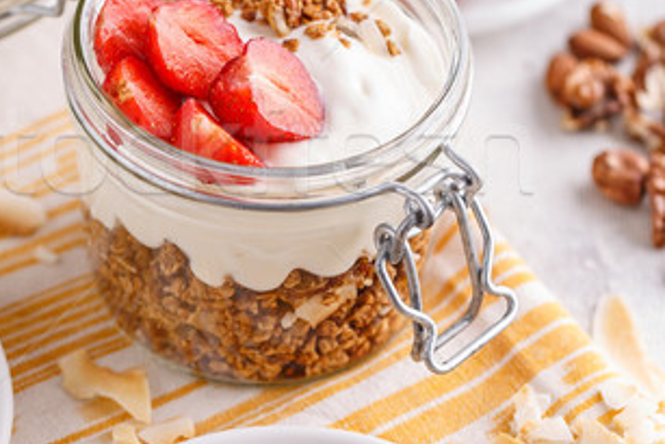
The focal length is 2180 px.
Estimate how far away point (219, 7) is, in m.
0.545
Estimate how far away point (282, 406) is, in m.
0.552
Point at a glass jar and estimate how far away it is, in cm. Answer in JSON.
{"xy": [280, 222], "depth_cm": 50.7}
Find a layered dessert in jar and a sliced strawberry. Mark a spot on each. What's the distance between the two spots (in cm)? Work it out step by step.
Layered dessert in jar: pixel (261, 137), depth ≈ 51.4 cm
Sliced strawberry: pixel (267, 94), depth ≈ 51.3 cm
Offset across the image ≈ 1.0 cm
Depth offset = 51.4 - 51.3 = 0.1 cm
Distance = √(offset across the image² + depth offset²) = √(1.0² + 0.1²) = 1.0 cm
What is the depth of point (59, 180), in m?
0.611
